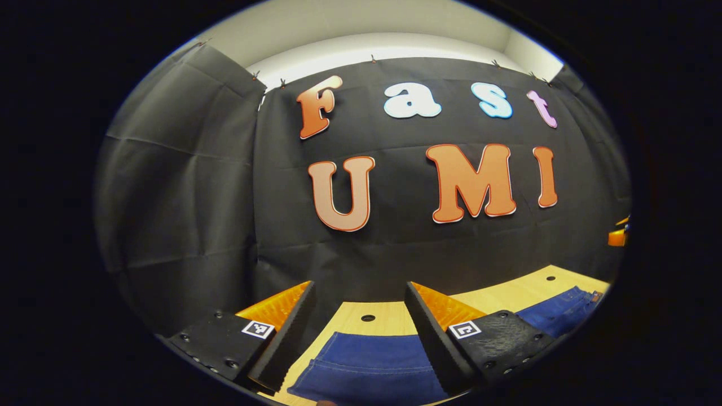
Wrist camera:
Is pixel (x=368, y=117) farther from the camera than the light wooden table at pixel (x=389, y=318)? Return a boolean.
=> true
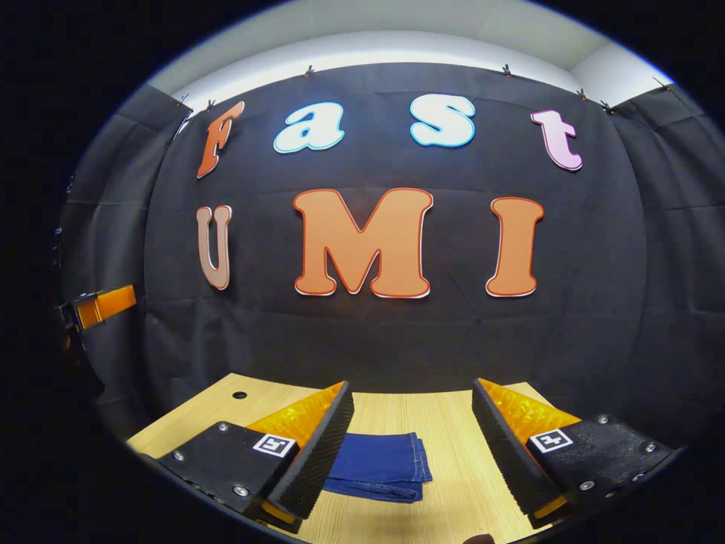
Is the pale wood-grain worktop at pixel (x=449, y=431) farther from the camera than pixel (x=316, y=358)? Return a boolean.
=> false
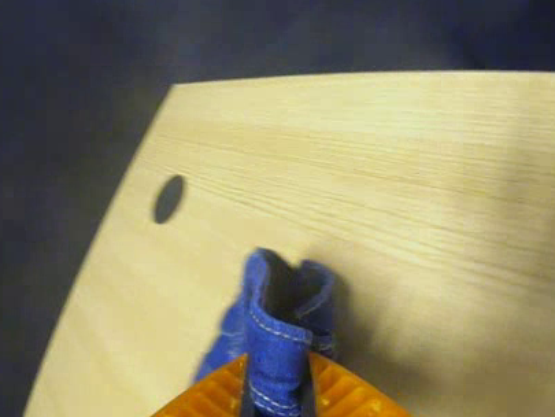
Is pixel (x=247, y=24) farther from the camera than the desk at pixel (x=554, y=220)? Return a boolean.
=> true
